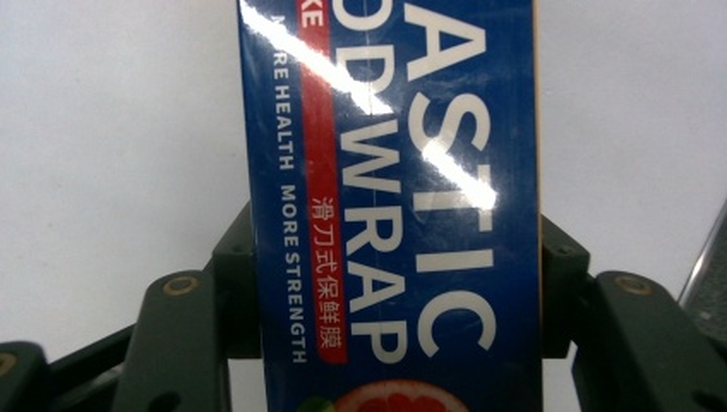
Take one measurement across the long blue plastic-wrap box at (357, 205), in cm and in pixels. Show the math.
Actual span ≈ 5.2 cm
Edges: (252, 207), (537, 202)
Span in the image = sqrt((537 - 252)^2 + (207 - 202)^2) = 285 px
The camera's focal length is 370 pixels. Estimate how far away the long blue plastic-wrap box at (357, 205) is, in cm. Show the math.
Depth = focal length * actual span / span in the image = 370 * 5.2 / 285 = 6.8 cm
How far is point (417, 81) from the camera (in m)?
0.065
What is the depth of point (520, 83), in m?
0.065
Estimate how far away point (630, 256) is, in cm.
11.8
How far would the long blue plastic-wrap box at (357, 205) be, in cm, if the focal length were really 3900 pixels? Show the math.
Depth = focal length * actual span / span in the image = 3900 * 5.2 / 285 = 71.2 cm
